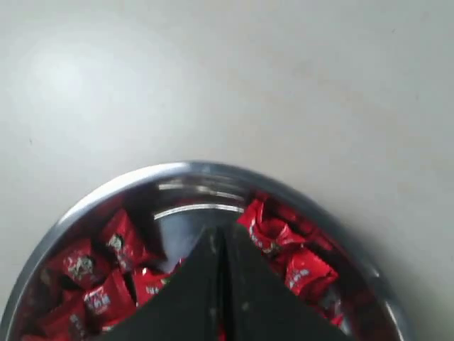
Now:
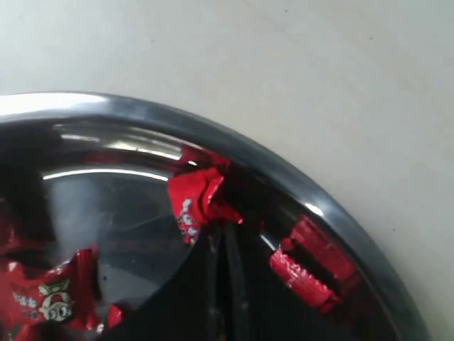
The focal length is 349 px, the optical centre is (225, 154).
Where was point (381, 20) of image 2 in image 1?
[351, 95]
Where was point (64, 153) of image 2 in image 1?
[167, 203]
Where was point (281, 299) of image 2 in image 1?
on the gripper
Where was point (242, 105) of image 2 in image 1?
[268, 161]
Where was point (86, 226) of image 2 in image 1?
[182, 246]
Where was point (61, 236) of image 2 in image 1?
[169, 254]
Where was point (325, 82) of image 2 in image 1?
[320, 139]
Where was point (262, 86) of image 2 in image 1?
[280, 147]
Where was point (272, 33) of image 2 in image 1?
[281, 114]
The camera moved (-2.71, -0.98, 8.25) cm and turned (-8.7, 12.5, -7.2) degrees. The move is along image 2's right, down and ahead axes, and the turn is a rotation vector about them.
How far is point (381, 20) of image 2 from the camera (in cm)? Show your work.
Same point in image 1: (351, 95)
Lens distortion: small
Corrected for the turn = (351, 95) rotated by (8.7, -12.5, 7.2) degrees = (282, 55)
Shift in x = 282 - 381 = -99 px
Pixels from centre = 282 - 225 = 57 px
Depth = (focal length * move right - pixels from centre * move ahead) / shift = (349 * (-2.71) - 57 * 8.25) / (-99) = (-945.79 - 470.25) / (-99) = -1416.04 / (-99) = 14.3 cm
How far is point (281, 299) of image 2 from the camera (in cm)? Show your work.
Same point in image 1: it moves with the camera, so can't triangulate
Depth by eye ≈ 7.3 cm
